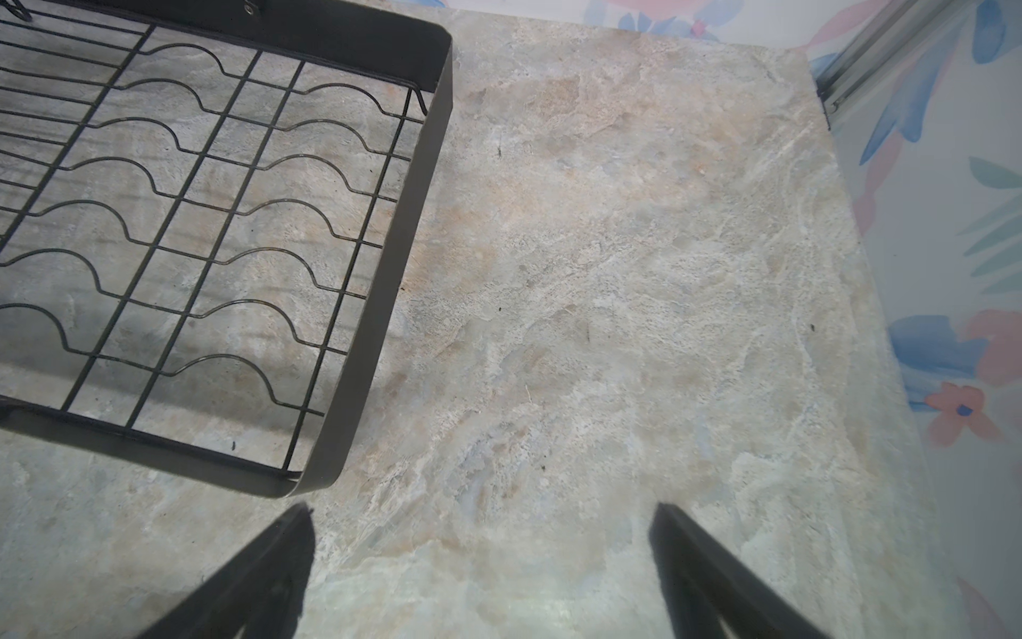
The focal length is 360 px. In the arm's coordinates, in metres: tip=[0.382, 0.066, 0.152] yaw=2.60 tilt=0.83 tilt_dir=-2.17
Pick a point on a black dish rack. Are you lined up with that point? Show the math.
Black dish rack: at (338, 41)
Going straight down, the gripper lands at: (466, 489)
Gap right in the picture ≈ -0.099 m
Gap up in the picture ≈ 0.291 m
Picture right, in the arm's axes = (cos(yaw), sin(yaw)) = (cos(2.60), sin(2.60)) = (-0.857, 0.516)
Picture up, in the arm's axes = (-sin(yaw), cos(yaw)) = (-0.516, -0.857)
Move = gap right × picture right + gap up × picture up = -0.099 × (-0.857, 0.516) + 0.291 × (-0.516, -0.857) = (-0.065, -0.300) m
New position = tip + move = (0.382, 0.066) + (-0.065, -0.300) = (0.317, -0.234) m
Distance to move = √((-0.065)² + (-0.300)²) = 0.307 m
Lined up (within 0.02 m)? 0.307 ≥ 0.02, so no
